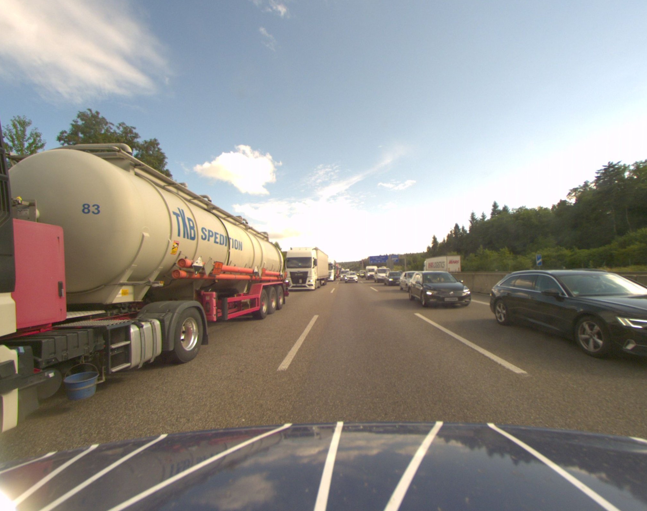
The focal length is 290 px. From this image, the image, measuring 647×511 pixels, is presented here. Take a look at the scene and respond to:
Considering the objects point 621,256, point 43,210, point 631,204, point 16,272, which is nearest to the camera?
point 16,272

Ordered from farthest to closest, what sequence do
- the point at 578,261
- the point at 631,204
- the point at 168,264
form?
the point at 631,204
the point at 578,261
the point at 168,264

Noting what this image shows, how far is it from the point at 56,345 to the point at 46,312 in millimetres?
581

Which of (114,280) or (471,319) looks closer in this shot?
(114,280)

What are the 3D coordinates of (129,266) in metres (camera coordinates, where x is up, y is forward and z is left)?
(-0.19, 4.53, 2.84)

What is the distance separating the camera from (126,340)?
407 cm

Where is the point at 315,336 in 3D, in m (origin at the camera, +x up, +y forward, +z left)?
(-2.16, 7.63, 0.18)

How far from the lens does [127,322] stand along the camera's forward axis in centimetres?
505

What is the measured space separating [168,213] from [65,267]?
1.93 meters

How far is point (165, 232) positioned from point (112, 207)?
963 mm

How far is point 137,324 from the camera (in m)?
4.93

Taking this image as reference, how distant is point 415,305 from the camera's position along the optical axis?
43.0ft

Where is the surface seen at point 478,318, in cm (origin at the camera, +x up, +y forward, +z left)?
(-208, 916, -512)

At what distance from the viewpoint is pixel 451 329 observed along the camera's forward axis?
786cm

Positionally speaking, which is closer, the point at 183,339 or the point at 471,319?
the point at 183,339

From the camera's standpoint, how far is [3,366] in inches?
114

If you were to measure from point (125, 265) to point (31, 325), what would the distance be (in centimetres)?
144

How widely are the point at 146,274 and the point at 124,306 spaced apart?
678 millimetres

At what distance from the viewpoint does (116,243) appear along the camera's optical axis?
4.28 meters

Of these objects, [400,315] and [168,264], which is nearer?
[168,264]

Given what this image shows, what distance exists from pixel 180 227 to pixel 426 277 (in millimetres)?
10253

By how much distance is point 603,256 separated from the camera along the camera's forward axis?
4102 cm

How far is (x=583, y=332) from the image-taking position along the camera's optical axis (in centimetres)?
459
